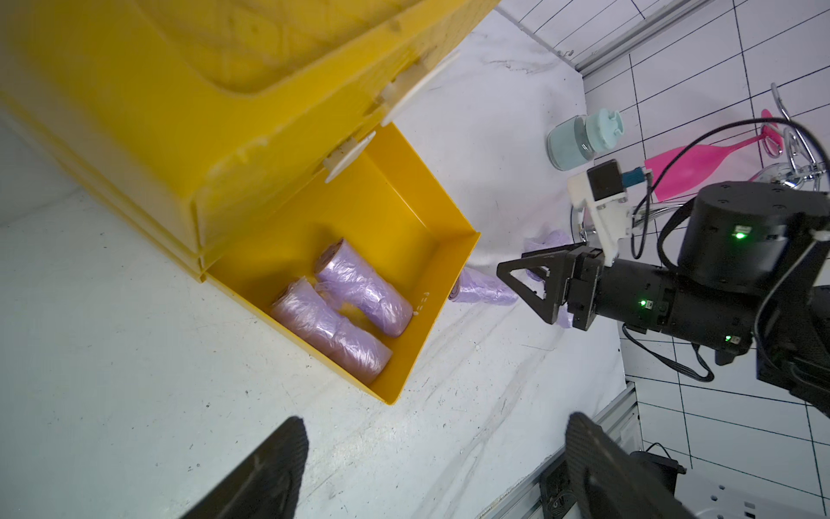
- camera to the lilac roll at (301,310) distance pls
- 22.2cm
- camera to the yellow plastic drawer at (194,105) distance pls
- 4.5cm
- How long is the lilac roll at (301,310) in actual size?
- 10.3cm
